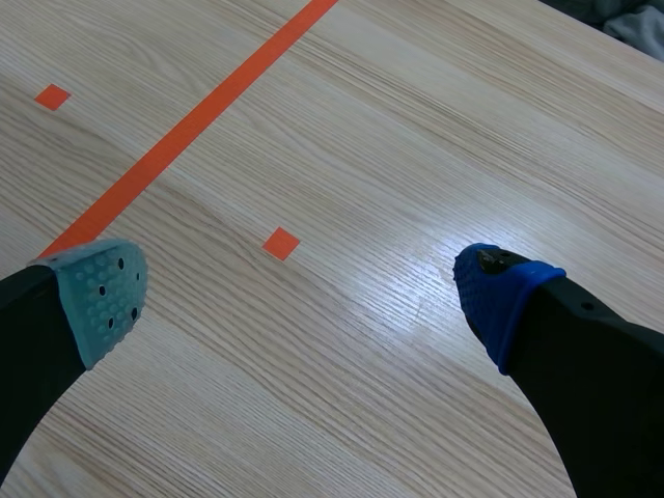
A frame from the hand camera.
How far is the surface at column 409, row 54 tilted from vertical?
about 90°
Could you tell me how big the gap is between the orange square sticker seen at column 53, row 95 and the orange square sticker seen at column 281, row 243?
about 19.8 cm
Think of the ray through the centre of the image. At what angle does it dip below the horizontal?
about 66°
